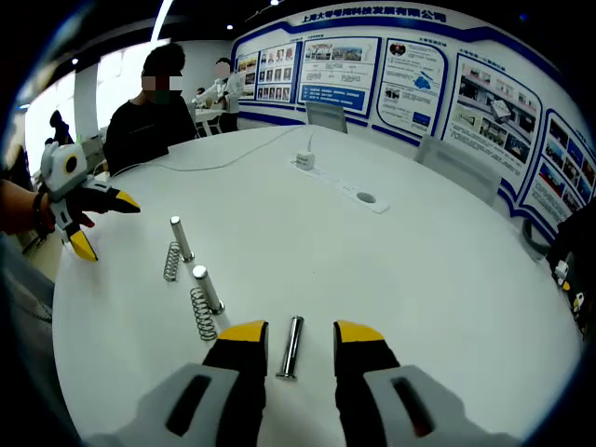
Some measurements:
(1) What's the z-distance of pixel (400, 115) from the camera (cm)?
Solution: Approximately 157.1cm.
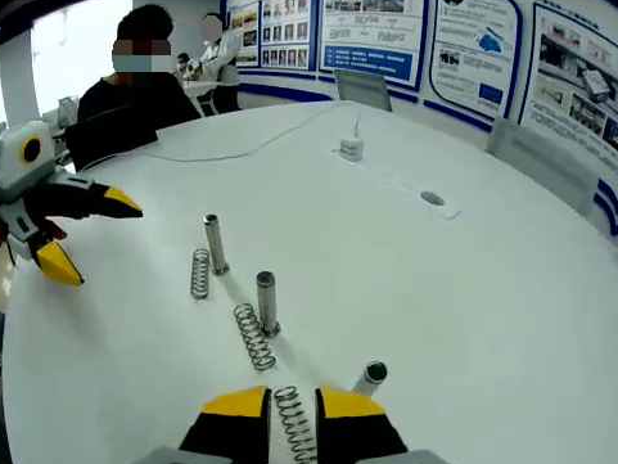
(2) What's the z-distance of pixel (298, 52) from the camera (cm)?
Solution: Approximately 267.3cm.
